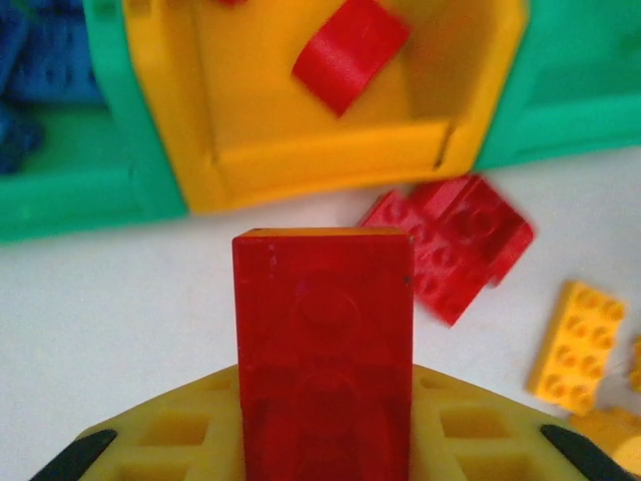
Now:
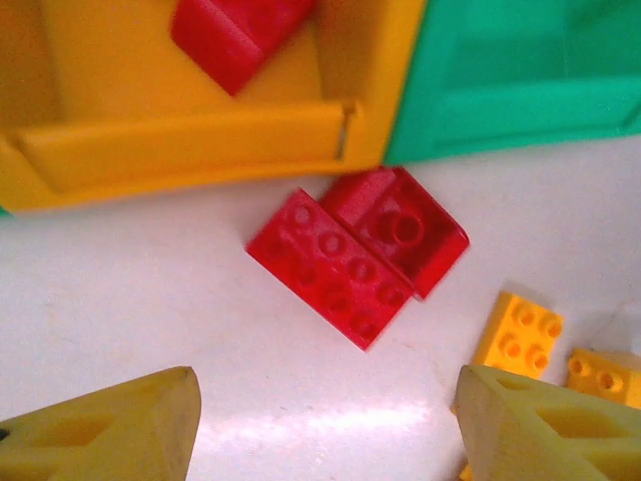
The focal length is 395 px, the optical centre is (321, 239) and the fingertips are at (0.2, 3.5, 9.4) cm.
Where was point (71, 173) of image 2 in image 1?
[242, 184]
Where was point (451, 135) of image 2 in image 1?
[526, 143]
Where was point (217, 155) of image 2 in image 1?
[343, 163]
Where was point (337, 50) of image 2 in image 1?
[431, 79]
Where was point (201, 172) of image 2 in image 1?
[328, 178]
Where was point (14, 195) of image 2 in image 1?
[201, 201]
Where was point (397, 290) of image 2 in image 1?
[475, 274]
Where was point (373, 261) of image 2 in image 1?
[454, 250]
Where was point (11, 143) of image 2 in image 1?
[211, 161]
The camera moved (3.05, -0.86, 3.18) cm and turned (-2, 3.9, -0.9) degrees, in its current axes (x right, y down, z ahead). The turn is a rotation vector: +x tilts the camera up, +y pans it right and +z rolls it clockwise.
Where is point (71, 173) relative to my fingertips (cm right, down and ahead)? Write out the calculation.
Match in image 1: (242, 184)
Lens distortion: small
Corrected for the turn = (242, 184) rotated by (2, -3.9, 0.9) degrees = (214, 167)
Shift in x = 214 - 71 = 143 px
Pixels from centre = 214 - 321 = -107 px
Depth = (focal length * move right - pixels from centre * move ahead) / shift = (395 * 3.05 - (-107) * 3.18) / 143 = (1204.75 - (-340.26)) / 143 = 1545.01 / 143 = 10.8 cm
Right of the camera = (x - centre x) * depth / focal length = (71 - 321) * 10.8 / 395 = -6.8 cm
Down from the camera = (y - centre y) * depth / focal length = (173 - 239) * 10.8 / 395 = -1.8 cm
Offset = (right, down, depth) - fingertips = (-6.8, -1.8, 10.8) - (0.2, 3.5, 9.4) = (-7.0, -5.3, 1.4) cm
Would closing now pinch that exact spot? no
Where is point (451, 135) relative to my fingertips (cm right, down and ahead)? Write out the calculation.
Match in image 1: (526, 143)
Lens distortion: small
Corrected for the turn = (526, 143) rotated by (2, -3.9, 0.9) degrees = (496, 135)
Shift in x = 496 - 451 = 45 px
Pixels from centre = 496 - 321 = 175 px
Depth = (focal length * move right - pixels from centre * move ahead) / shift = (395 * 3.05 - 175 * 3.18) / 45 = (1204.75 - 556.5) / 45 = 648.25 / 45 = 14.4 cm
Right of the camera = (x - centre x) * depth / focal length = (451 - 321) * 14.4 / 395 = 4.7 cm
Down from the camera = (y - centre y) * depth / focal length = (135 - 239) * 14.4 / 395 = -3.8 cm
Offset = (right, down, depth) - fingertips = (4.7, -3.8, 14.4) - (0.2, 3.5, 9.4) = (4.5, -7.3, 5.0) cm
Would closing now pinch that exact spot? no
